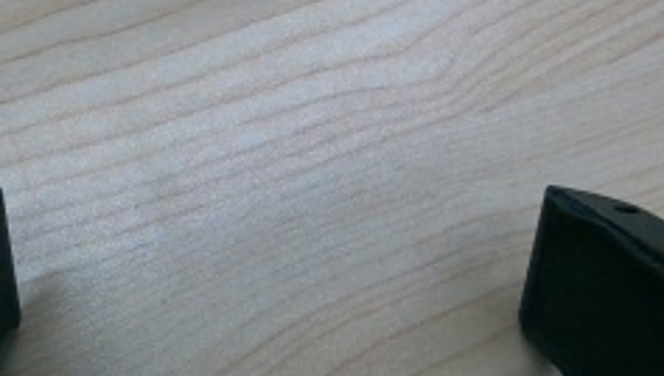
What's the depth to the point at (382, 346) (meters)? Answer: 0.101 meters
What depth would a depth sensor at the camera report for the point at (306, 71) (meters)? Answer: 0.125 meters
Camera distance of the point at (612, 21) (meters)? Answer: 0.143 meters
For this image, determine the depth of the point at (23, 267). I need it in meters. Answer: 0.097 meters
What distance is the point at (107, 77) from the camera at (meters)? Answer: 0.117 meters
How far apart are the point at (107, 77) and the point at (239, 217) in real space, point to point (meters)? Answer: 0.040 meters
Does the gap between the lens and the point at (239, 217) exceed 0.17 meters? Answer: no
